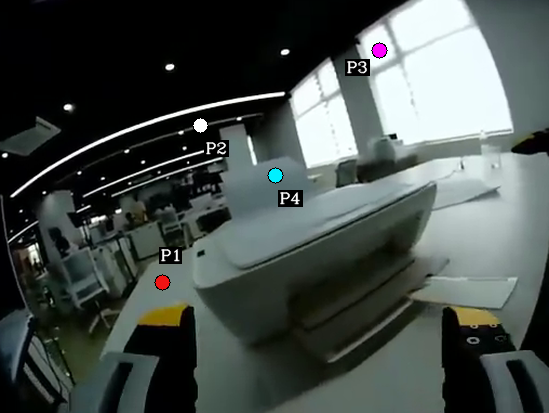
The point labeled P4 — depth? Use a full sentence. From the viewpoint of this photo, the point labeled P4 is 0.59 m away.
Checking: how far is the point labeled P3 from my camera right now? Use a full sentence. The estimated depth of the point labeled P3 from the camera is 2.29 m.
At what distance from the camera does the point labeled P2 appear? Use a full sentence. The estimated depth of the point labeled P2 from the camera is 5.08 m.
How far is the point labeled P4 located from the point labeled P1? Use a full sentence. Between the point labeled P4 and the point labeled P1, the distance is 0.53 m.
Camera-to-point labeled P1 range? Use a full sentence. The distance from the camera to the point labeled P1 comes out to 0.69 m.
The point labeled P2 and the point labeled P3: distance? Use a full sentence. Between the point labeled P2 and the point labeled P3, the distance is 4.21 m.
